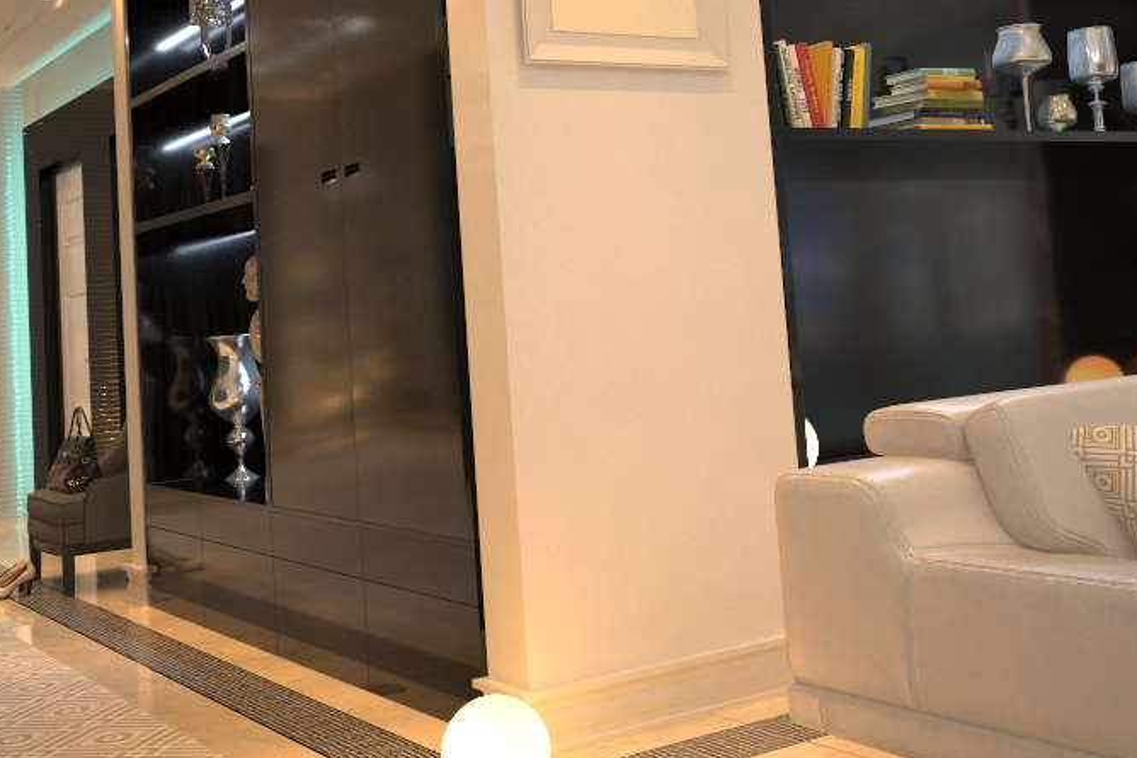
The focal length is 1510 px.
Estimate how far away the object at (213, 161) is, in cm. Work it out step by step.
Edge pixels: (215, 113), (208, 202)
Real span ≈ 32.3 cm
Apparent span = √((215 − 208)² + (202 − 113)²) = 89 px
Distance = focal length × real span / apparent span = 1510 × 32.3 / 89 = 548.0 cm
